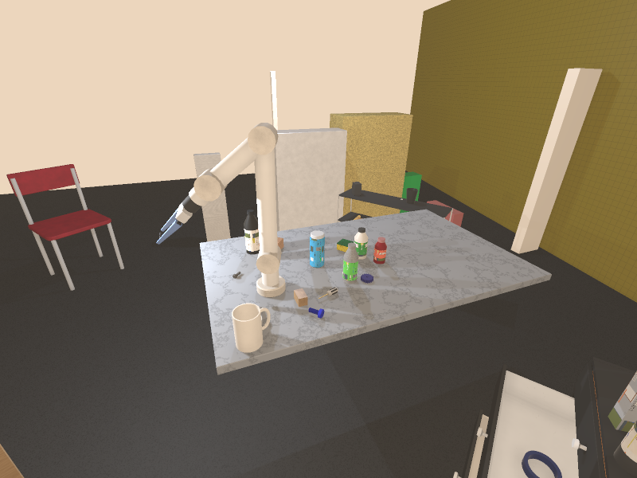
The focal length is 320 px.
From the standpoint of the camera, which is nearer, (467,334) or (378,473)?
(378,473)

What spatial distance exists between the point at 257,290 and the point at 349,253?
1.173ft

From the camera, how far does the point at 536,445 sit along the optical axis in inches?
40.59

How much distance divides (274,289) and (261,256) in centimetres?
13.5

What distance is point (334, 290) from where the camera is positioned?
1139 mm

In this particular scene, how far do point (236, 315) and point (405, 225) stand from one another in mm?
1118

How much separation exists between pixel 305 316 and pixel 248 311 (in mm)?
202

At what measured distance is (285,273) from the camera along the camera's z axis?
1.271 m

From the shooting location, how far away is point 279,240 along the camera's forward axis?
4.681ft

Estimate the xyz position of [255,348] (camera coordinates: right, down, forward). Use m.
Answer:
(-0.180, 0.311, 0.901)

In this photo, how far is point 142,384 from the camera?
1.710m

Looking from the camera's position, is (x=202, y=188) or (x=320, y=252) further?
(x=320, y=252)

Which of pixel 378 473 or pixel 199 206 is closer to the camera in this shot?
pixel 199 206

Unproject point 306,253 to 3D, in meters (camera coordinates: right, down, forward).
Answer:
(-0.055, 0.066, 1.421)

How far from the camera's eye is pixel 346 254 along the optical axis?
117.2cm

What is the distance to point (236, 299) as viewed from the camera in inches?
44.02

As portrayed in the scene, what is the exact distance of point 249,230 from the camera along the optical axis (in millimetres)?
1356
